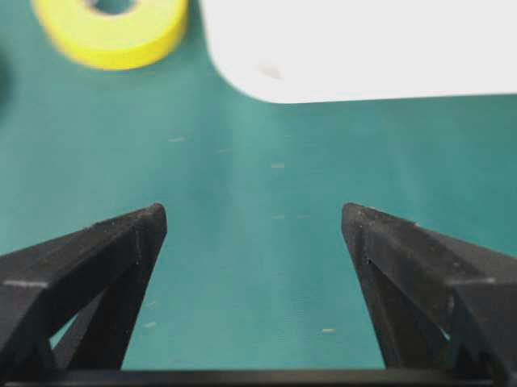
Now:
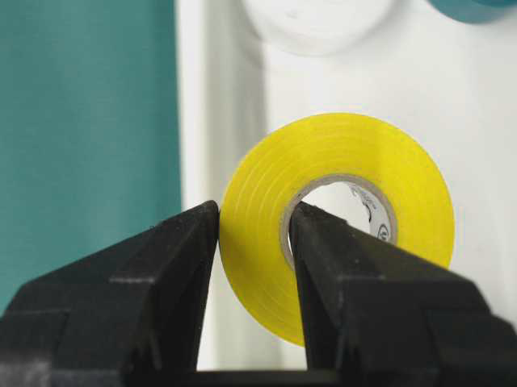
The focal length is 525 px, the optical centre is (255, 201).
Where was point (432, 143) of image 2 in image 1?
out of view
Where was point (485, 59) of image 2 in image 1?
out of view
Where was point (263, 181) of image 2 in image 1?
out of view
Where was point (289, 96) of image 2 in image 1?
out of view
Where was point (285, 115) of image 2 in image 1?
out of view
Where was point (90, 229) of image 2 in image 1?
out of view
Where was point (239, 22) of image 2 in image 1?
out of view
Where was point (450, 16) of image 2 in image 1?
out of view
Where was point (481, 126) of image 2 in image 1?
out of view
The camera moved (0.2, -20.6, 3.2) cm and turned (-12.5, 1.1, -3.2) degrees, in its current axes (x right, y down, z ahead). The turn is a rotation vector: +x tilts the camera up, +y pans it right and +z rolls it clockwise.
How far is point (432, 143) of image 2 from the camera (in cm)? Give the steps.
Match in image 1: out of view, so can't triangulate
Estimated depth ≈ 26.2 cm
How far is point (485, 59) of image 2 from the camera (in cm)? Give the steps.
Match in image 1: out of view, so can't triangulate
Estimated depth ≈ 27.0 cm
